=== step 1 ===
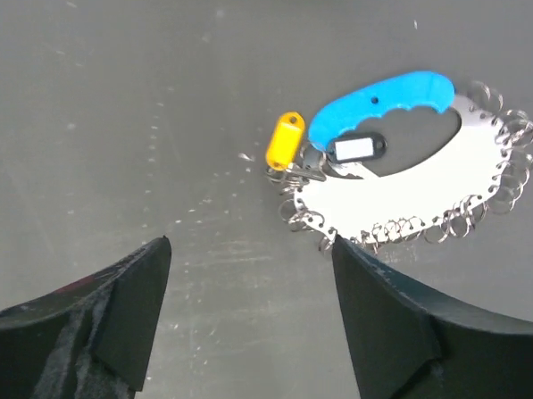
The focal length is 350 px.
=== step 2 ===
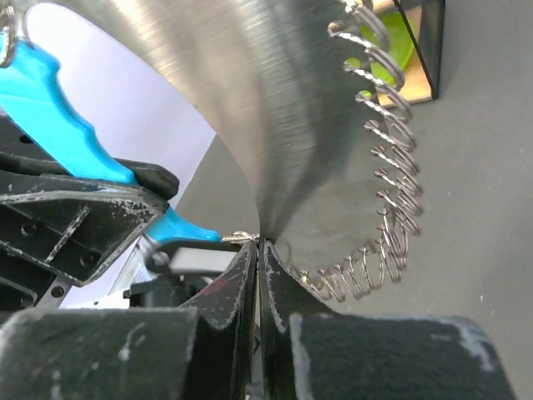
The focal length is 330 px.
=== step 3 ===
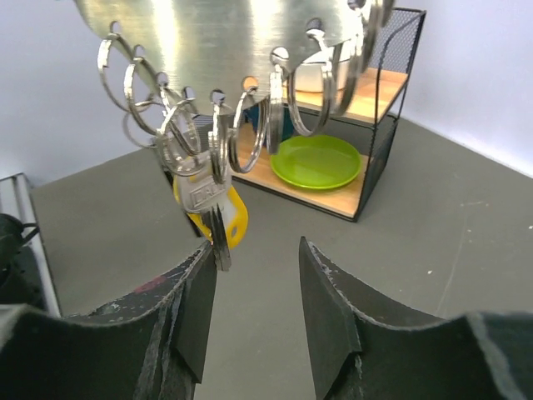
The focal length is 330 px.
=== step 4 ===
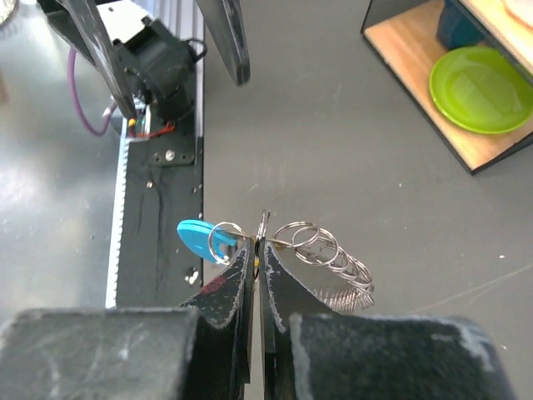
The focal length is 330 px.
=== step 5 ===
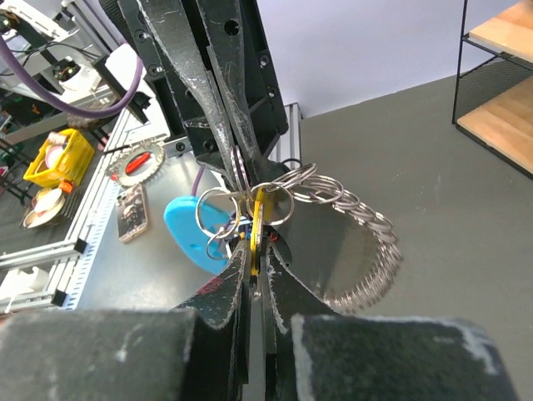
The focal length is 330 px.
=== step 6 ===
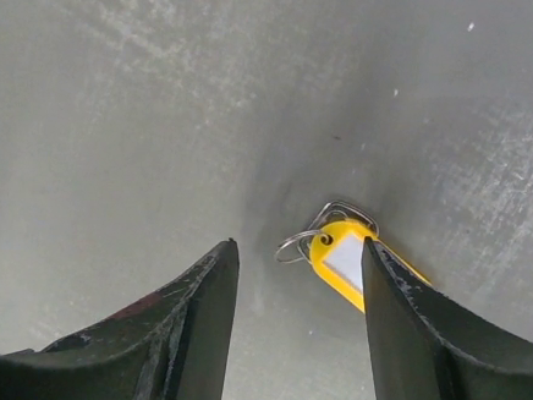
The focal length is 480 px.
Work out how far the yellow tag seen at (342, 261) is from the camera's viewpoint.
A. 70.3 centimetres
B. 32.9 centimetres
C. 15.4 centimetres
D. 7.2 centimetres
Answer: C.
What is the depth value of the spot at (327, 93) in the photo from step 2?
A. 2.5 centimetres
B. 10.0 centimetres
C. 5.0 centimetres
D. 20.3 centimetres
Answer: B.
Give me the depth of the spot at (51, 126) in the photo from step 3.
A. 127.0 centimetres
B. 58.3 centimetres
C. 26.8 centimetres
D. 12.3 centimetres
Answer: B.
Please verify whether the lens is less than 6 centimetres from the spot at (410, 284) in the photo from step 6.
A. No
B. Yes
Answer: A.
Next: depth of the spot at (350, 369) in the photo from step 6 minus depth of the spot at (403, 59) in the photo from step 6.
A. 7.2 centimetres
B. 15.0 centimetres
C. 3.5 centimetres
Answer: C.
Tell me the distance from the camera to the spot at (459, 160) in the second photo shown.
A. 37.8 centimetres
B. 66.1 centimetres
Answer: A.
